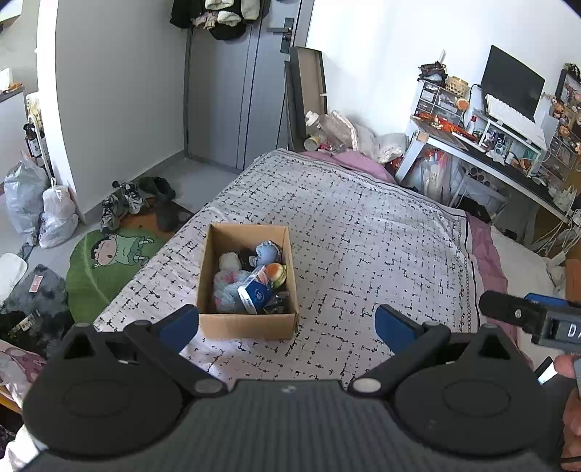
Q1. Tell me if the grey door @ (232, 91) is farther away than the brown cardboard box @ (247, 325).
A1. Yes

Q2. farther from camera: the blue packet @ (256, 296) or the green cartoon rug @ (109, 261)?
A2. The green cartoon rug

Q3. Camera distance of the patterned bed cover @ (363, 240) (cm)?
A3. About 66 cm

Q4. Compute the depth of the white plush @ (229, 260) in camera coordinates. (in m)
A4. About 0.51 m

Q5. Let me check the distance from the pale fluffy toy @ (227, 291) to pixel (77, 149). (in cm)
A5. About 118 cm

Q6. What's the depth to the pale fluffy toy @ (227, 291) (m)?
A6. About 0.42 m

